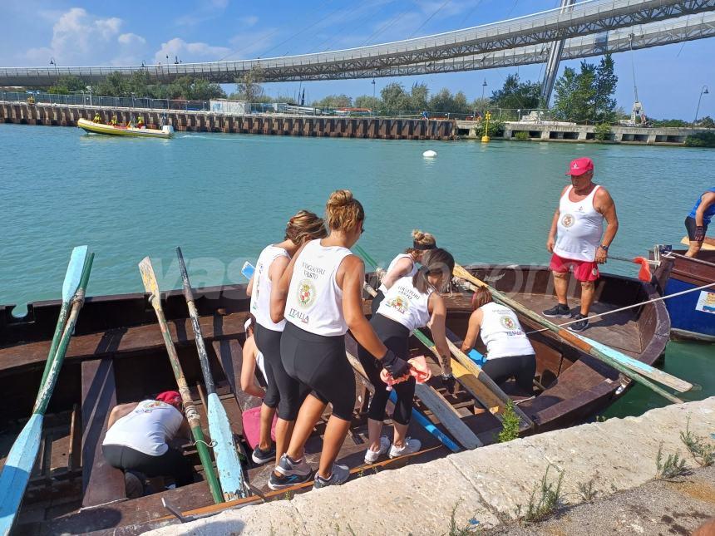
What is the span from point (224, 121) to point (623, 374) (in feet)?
199

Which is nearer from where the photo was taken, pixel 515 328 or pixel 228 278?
pixel 515 328

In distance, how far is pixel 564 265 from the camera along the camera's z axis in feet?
20.0

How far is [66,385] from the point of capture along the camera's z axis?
4.83m

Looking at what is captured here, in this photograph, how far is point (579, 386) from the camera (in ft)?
15.4

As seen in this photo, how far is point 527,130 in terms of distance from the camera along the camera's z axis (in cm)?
6619

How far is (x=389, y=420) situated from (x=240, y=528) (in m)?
2.34

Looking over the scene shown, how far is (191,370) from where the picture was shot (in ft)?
17.7

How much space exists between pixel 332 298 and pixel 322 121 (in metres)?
60.3

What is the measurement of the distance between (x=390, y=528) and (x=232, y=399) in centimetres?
310

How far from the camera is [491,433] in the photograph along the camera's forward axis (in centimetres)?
382

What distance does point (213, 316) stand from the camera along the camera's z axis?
19.1ft

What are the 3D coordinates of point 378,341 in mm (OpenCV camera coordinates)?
(127, 438, 2789)

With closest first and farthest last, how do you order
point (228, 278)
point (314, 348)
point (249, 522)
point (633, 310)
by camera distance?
point (249, 522)
point (314, 348)
point (633, 310)
point (228, 278)

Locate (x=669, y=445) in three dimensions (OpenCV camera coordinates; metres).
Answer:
(2.04, 1.16, 3.05)

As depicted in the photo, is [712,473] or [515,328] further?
[515,328]

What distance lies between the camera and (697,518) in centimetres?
245

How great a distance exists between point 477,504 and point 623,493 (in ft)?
2.87

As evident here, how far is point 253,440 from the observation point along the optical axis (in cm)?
395

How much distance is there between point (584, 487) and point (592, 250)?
12.6 ft

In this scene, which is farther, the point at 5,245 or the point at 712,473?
the point at 5,245

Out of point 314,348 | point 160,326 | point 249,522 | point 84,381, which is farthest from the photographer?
point 160,326

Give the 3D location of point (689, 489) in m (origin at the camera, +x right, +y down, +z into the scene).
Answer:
(1.89, 1.26, 2.65)
